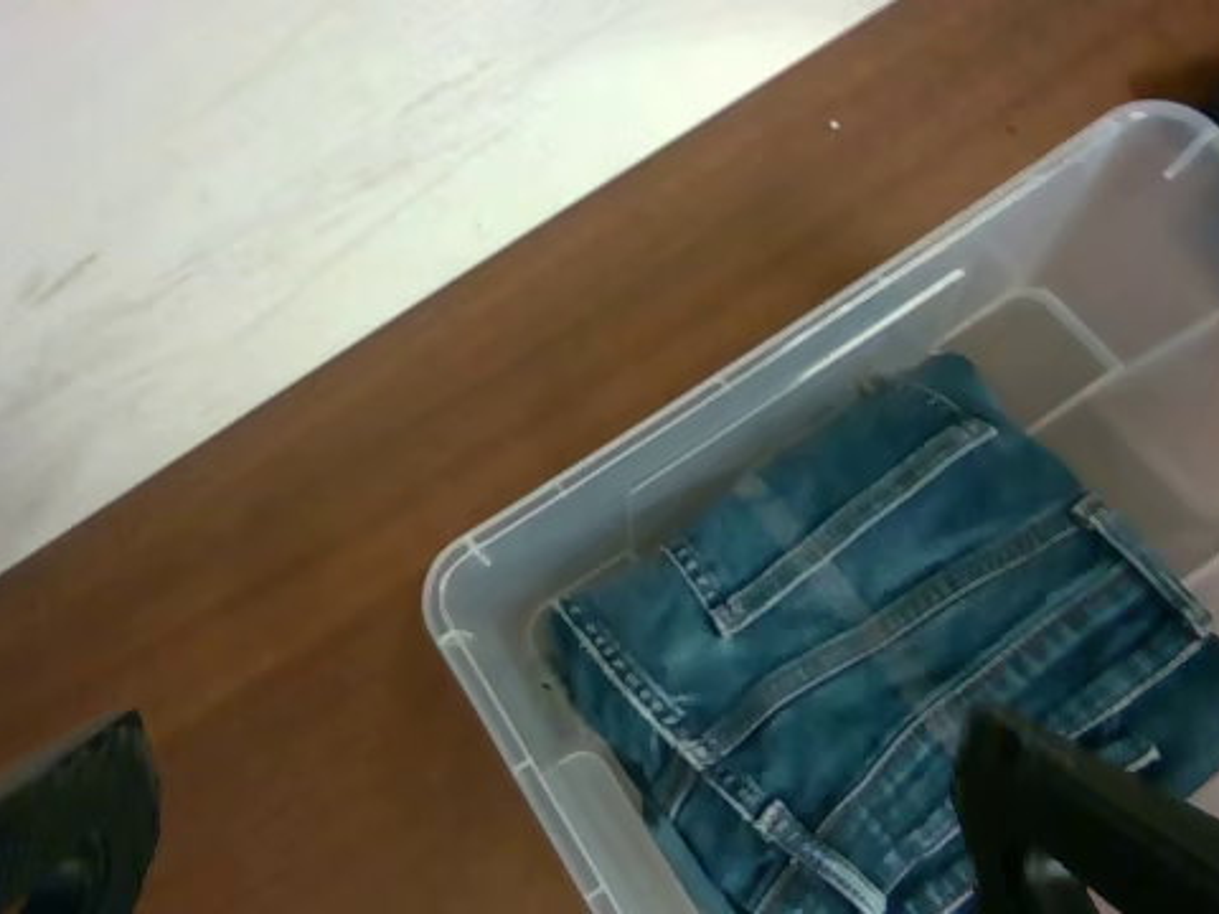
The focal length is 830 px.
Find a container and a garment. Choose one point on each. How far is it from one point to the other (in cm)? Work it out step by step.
Container: at (1144, 288), depth ≈ 40.7 cm
Garment: at (905, 585), depth ≈ 34.2 cm
Gap in the image plane ≈ 20.2 cm
Depth gap = 40.7 − 34.2 = 6.5 cm
Distance = √(gap in the image plane² + depth gap²) = √(20.2² + 6.5²) = 21.2 cm
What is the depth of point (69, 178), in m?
0.330
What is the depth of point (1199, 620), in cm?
31.2
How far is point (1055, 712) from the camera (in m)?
0.318
